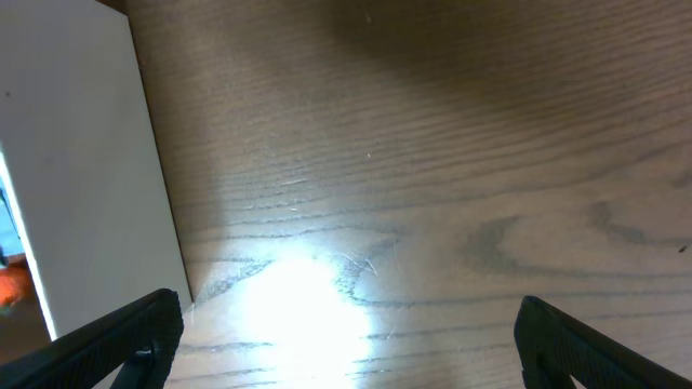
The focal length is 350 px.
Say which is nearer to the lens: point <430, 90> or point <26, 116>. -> Point <26, 116> is closer to the camera.
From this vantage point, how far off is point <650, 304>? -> Around 0.234 m.
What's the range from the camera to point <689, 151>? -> 0.215 m.
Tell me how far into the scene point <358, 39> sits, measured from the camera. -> Estimated at 0.206 m.
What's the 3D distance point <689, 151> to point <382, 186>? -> ~0.190 m
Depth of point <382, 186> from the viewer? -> It's roughly 0.222 m from the lens.
